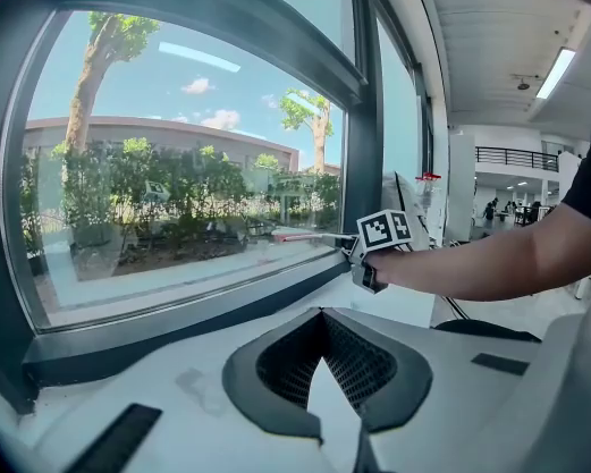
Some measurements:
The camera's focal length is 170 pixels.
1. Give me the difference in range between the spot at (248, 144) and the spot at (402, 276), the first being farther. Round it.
About 10 cm.
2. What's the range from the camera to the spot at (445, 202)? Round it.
Estimated at 213 cm.
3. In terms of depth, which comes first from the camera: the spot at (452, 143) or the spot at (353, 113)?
The spot at (353, 113), I think.
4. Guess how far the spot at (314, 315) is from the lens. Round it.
It's 10 cm away.
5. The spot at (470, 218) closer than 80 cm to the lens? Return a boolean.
False
